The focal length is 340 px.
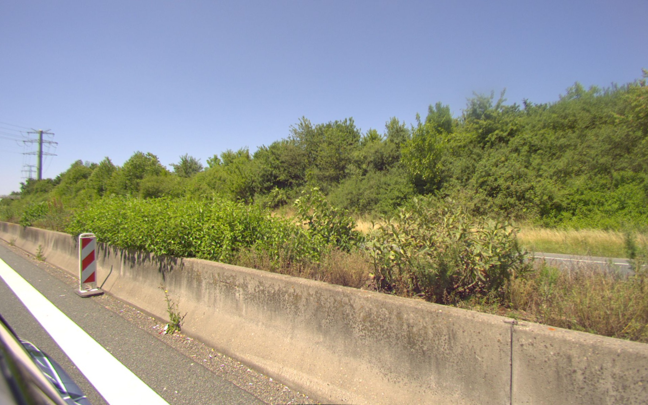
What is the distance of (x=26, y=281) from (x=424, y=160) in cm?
2353

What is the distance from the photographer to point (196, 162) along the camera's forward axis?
7015cm

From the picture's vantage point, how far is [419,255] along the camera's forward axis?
544 inches

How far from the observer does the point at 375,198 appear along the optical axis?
93.2 feet

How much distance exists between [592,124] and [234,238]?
28.0 meters

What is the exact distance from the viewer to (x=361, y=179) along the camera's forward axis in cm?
3145

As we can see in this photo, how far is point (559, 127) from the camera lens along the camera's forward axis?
23825mm

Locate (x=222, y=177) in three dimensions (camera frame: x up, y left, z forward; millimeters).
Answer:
(3560, 14482, 50579)

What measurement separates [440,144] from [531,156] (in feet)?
19.7

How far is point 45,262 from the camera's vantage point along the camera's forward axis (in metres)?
8.94

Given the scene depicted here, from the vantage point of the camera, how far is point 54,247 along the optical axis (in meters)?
9.02

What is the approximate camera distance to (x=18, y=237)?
1347 centimetres

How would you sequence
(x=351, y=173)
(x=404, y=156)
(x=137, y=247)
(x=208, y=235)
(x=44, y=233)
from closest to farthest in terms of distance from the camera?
(x=208, y=235), (x=137, y=247), (x=44, y=233), (x=404, y=156), (x=351, y=173)

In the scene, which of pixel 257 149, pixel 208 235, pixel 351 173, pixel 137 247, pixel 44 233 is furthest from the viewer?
pixel 257 149

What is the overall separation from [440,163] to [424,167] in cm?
347

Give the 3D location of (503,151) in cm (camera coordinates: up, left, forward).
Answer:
(349, -1319, 2415)

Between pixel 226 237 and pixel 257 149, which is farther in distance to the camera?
pixel 257 149

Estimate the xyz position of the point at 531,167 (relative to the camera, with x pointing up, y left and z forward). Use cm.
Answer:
(218, -1428, 2268)

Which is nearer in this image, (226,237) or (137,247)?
(226,237)

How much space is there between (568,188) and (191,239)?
896 inches

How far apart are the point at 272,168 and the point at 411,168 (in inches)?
800

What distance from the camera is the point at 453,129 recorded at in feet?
107

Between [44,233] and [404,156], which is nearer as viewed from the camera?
[44,233]
